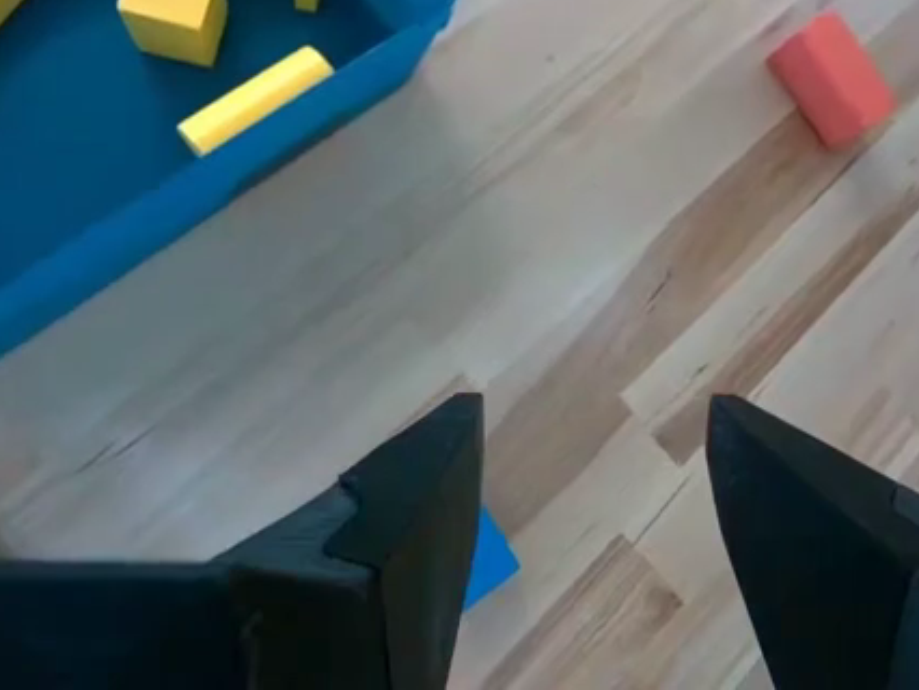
The maximum extent of the red-orange block is roughly 60 mm.
